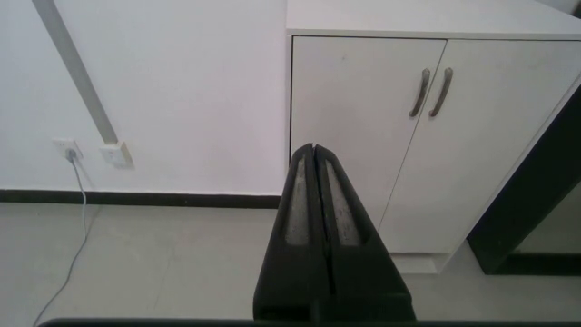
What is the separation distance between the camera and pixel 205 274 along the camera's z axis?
0.91m

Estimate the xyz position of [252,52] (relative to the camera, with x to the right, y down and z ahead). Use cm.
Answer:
(-8.5, -27.5, 70.9)

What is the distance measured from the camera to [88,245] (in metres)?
0.98

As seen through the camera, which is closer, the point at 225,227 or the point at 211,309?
the point at 211,309

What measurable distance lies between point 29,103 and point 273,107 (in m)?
0.67

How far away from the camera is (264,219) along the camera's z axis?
1058 mm

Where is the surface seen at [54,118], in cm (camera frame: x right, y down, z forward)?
(-66.6, -14.1, 84.6)

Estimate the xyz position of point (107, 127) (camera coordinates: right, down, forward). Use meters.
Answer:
(-0.518, -0.116, 0.852)

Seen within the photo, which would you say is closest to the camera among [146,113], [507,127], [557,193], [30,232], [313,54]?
[313,54]

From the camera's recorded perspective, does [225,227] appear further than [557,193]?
Yes

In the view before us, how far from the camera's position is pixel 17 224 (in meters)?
1.03

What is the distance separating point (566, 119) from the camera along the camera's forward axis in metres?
0.65

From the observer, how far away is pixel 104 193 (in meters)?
1.05

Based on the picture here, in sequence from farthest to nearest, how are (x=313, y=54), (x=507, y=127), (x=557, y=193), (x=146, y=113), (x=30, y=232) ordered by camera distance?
(x=30, y=232) → (x=146, y=113) → (x=557, y=193) → (x=507, y=127) → (x=313, y=54)

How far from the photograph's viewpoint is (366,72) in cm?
46.0

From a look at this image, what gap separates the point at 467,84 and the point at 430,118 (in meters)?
0.08

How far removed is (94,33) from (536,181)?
1.11m

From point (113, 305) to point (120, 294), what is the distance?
3.2 cm

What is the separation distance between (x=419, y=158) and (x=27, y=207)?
4.318 feet

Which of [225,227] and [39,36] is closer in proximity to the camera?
[39,36]

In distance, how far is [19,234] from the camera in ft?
3.30

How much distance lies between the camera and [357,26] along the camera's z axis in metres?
0.42

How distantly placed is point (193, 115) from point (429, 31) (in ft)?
2.04
